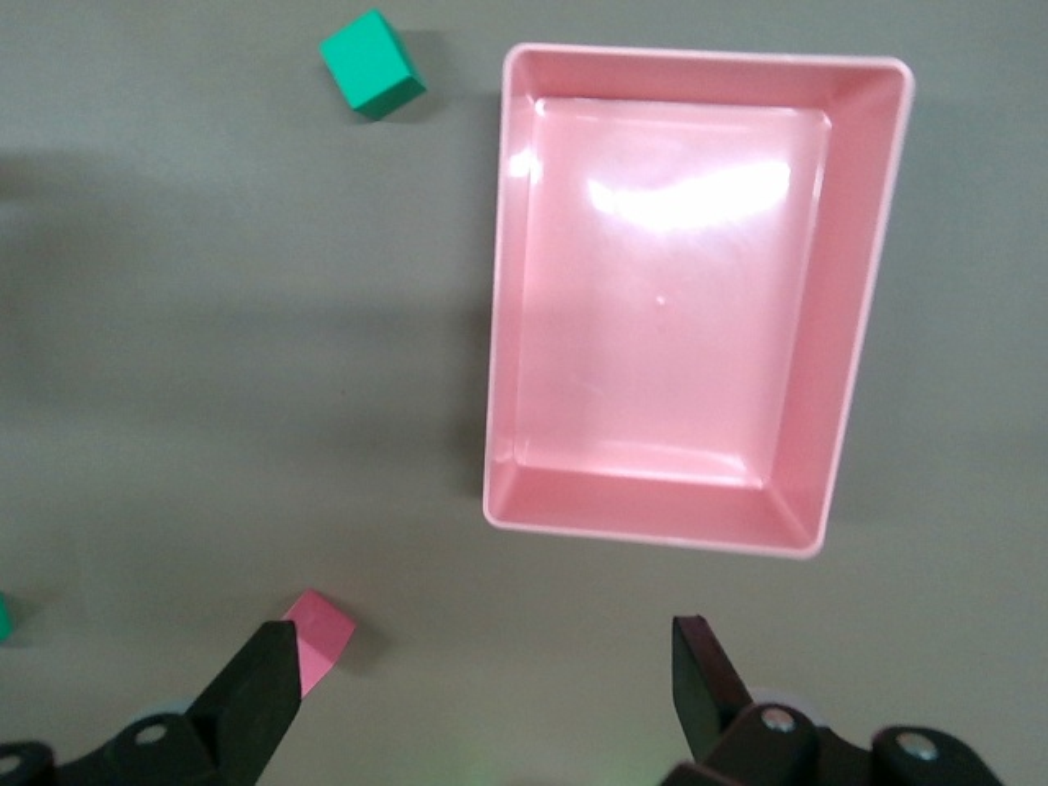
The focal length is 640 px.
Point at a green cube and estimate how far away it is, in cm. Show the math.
Pixel: (372, 69)
Opposite edges: (340, 86), (404, 46)
Size in the image = sqrt((404 - 340)**2 + (86 - 46)**2) = 75 px
Physical size ~ 5.3 cm
Distance from the camera = focal length * physical size / size in the image = 640 * 5.3 / 75 = 45.2 cm
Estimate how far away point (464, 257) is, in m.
0.515
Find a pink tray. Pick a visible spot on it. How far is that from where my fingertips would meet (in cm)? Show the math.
Where the fingertips would meet: pixel (486, 626), depth ~ 16.4 cm
Pink tray: pixel (693, 197), depth ~ 48.4 cm
Forward = object depth - fingertip depth = 48.4 - 16.4 = 32.0 cm
Right of the fingertips ~ 13.7 cm
Down from the fingertips ~ -21.2 cm
Total distance = sqrt(forward**2 + right**2 + down**2) = sqrt(32.0**2 + 13.7**2 + (-21.2)**2) = 40.8 cm
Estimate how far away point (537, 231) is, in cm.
50.3
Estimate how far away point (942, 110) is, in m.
0.453
